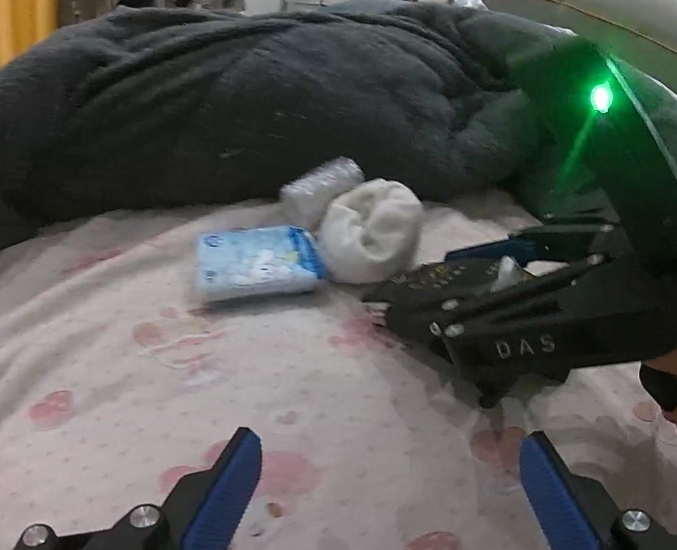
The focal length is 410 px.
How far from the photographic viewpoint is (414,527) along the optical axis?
5.11 inches

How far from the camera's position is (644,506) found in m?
0.131

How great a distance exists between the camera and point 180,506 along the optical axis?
0.077 meters

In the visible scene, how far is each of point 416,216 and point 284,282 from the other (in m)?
0.083

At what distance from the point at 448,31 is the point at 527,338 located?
1.325ft

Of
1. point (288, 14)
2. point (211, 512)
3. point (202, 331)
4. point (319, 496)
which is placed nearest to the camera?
point (211, 512)

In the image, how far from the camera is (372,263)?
0.227 m

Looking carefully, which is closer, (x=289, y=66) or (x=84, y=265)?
(x=84, y=265)

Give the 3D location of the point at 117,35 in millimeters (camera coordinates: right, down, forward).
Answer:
(-208, -224, 293)

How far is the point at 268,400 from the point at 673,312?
0.160m

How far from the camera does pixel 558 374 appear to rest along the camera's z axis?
19.2cm

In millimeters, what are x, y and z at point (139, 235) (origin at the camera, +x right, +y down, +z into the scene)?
(-151, -33, 286)

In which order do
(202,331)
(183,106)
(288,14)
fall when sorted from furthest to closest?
(288,14) > (183,106) > (202,331)

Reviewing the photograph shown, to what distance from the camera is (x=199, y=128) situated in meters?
0.292

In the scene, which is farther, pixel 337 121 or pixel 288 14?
pixel 288 14

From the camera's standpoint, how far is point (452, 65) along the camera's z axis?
0.373m

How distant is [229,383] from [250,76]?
233mm

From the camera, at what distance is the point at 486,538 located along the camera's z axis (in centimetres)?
12.5

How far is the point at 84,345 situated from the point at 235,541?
0.133m

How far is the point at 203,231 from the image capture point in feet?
0.917

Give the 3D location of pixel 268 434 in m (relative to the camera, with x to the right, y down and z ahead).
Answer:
(-0.030, 0.065, 0.160)

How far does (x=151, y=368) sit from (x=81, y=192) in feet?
0.644

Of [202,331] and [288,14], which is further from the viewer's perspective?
[288,14]
